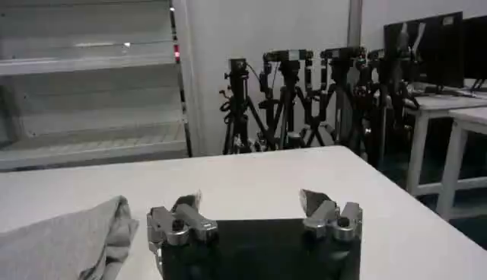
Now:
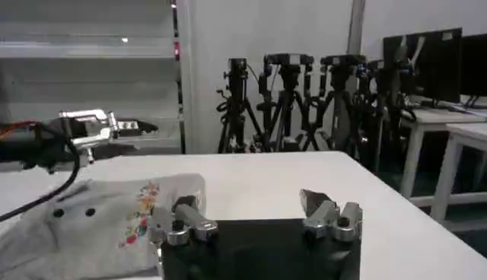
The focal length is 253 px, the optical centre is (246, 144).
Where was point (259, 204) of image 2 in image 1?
[262, 203]
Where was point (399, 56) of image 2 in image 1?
[400, 44]
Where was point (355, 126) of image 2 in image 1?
[359, 118]
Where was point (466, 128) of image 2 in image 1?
[470, 114]
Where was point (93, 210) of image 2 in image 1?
moved
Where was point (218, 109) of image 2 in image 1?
[222, 109]
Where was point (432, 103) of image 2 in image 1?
[436, 89]
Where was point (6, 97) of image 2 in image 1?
[19, 111]
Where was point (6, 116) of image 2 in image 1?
[20, 129]
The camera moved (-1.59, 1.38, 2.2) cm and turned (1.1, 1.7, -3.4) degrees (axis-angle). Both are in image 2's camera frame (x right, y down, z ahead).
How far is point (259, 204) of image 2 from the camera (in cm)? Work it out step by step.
Same point in image 1: (262, 203)
Lens distortion: small
Without the rotation = (262, 203) rotated by (-1.1, -1.7, 3.4) degrees = (251, 209)
Parallax in x = 251 − 259 = -8 px, too small to triangulate
Estimated depth ≈ 46.3 cm
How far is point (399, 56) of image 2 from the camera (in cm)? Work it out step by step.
Same point in image 1: (400, 44)
Lens distortion: small
Without the rotation = (400, 44) rotated by (-1.1, -1.7, 3.4) degrees = (394, 60)
Parallax in x = 394 − 399 = -5 px, too small to triangulate
Estimated depth ≈ 150.3 cm
